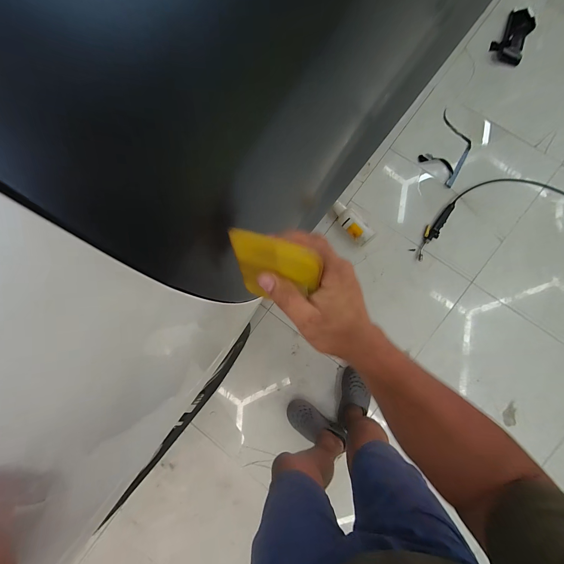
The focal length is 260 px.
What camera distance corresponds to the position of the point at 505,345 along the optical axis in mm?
1068

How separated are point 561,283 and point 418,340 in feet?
2.249

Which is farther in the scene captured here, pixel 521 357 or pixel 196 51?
pixel 521 357

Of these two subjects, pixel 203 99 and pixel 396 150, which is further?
pixel 396 150

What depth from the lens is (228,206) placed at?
571 mm

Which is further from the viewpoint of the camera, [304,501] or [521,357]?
[521,357]

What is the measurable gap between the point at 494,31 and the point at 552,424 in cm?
163.2

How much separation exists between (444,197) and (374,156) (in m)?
0.337

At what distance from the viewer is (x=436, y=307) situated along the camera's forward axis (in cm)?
109.0

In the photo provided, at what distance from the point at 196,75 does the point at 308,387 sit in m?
1.092

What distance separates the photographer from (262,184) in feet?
1.876

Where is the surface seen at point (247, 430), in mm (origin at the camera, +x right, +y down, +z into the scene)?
(-146, 617, 1106)

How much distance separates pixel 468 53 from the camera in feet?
3.751

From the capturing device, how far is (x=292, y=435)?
3.503 feet

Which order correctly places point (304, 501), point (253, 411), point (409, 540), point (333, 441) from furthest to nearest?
point (253, 411), point (333, 441), point (304, 501), point (409, 540)

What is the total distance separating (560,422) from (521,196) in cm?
88.7

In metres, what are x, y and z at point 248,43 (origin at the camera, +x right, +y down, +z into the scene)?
(-0.059, -0.412, 0.450)

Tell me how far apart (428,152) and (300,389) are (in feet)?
3.783

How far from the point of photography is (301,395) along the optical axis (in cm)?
112.8

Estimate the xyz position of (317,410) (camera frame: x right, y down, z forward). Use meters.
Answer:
(0.140, 0.519, 1.078)

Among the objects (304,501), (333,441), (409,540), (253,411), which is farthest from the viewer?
(253,411)

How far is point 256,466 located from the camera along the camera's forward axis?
1.109 metres

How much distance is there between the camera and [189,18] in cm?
40.7
